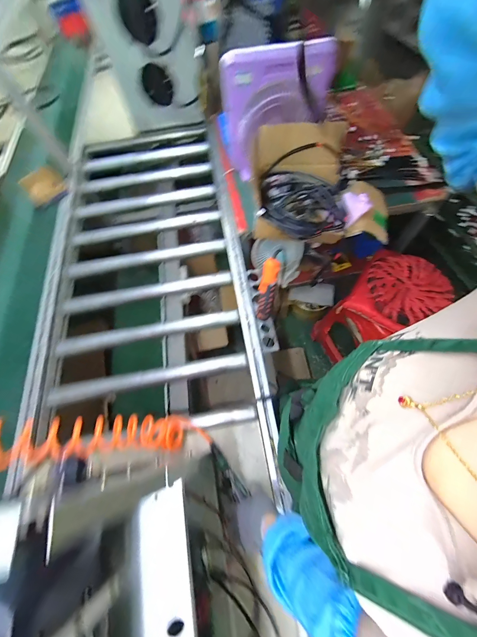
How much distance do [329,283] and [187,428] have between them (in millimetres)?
1049

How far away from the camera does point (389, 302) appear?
2.840ft

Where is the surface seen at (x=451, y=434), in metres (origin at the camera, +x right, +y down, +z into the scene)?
(0.149, 0.081, 0.171)

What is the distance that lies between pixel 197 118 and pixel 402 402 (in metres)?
1.387

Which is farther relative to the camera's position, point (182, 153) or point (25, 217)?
point (182, 153)

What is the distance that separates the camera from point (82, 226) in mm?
963

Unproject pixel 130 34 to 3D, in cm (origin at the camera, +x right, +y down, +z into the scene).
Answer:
(-37.5, -98.4, 86.4)

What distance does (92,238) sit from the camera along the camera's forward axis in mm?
926

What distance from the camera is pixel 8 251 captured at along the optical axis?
942 mm

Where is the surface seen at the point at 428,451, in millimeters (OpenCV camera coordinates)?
(136, 95, 175)

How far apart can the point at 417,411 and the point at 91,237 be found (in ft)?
3.534

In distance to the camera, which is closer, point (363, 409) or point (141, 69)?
point (363, 409)

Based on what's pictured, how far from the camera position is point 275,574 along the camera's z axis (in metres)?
0.367

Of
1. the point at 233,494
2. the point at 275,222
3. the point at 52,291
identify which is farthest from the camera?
the point at 52,291

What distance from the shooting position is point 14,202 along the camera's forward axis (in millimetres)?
990

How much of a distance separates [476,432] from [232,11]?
4.924 feet

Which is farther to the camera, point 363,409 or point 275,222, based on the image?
point 275,222

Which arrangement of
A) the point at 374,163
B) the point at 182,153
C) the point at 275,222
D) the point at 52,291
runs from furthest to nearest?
the point at 182,153
the point at 374,163
the point at 52,291
the point at 275,222

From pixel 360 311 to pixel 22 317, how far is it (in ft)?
4.058

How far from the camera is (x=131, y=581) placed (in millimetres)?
319

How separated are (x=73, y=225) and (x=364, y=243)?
1206mm

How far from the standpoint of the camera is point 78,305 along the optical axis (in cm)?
80.2

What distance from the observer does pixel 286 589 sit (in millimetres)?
349
